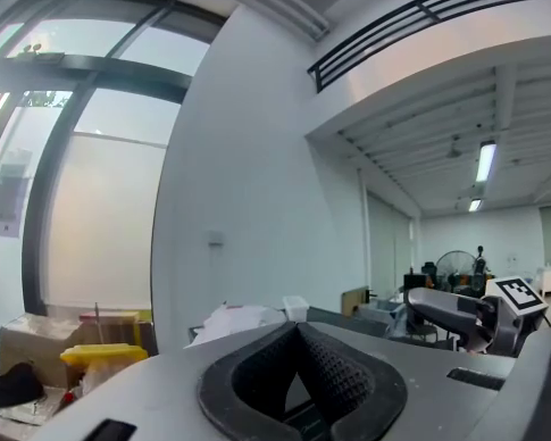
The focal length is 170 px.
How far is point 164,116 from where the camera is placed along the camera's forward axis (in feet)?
4.142

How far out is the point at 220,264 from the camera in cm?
105.1

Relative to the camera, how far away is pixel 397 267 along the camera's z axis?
319.7 centimetres

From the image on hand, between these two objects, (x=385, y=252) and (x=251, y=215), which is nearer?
(x=251, y=215)

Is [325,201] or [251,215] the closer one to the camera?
[251,215]

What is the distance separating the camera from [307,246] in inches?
58.81

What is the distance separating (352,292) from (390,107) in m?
2.071

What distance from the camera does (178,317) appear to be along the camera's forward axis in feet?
2.774

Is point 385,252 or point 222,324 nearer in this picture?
point 222,324

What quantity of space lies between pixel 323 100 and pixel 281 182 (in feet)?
3.283

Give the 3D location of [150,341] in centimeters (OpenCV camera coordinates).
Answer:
(-95.2, 86.2, 95.4)

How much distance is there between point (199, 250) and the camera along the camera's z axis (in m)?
0.994

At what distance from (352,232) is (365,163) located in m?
1.171

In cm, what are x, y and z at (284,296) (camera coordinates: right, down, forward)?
(6.6, 59.4, 127.0)

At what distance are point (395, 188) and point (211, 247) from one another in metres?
3.631

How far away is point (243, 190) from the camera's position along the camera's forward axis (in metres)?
1.225

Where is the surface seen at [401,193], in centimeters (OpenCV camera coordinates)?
(284.3, -67.0, 333.6)

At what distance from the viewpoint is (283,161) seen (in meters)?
1.486

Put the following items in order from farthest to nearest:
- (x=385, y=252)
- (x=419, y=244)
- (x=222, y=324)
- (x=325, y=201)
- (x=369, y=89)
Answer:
(x=419, y=244) → (x=385, y=252) → (x=325, y=201) → (x=369, y=89) → (x=222, y=324)

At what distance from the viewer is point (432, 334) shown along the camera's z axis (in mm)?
1734

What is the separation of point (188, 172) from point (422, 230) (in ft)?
20.297

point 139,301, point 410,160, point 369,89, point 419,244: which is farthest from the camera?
point 419,244

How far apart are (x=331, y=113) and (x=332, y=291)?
174.9 cm
